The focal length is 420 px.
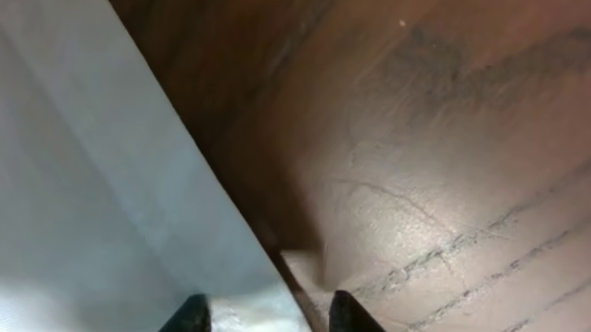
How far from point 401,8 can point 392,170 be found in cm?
3.4

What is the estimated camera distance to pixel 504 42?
0.286ft

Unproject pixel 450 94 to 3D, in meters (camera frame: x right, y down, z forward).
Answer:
(0.032, -0.015, 0.090)

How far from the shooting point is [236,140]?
0.292 ft

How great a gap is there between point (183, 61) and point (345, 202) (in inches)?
1.83

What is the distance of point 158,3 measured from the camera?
0.256ft

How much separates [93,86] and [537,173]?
98mm

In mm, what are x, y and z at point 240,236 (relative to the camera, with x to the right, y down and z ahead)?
(-13, 16, 97)

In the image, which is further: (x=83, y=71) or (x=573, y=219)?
(x=573, y=219)

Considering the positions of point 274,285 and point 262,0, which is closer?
point 262,0

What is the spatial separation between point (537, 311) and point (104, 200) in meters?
0.112

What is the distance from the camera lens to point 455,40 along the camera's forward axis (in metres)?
0.086

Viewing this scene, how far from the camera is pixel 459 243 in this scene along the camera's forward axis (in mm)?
103

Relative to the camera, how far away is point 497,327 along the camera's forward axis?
0.372 ft

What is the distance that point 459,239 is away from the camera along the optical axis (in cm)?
10.3

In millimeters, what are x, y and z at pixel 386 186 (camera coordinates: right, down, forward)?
(20, 5, 96)

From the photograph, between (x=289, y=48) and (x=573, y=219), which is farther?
(x=573, y=219)

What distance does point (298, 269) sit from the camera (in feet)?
0.333

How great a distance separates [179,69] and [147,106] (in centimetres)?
1.0

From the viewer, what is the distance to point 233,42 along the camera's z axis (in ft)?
0.269

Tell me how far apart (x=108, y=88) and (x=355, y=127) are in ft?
0.169
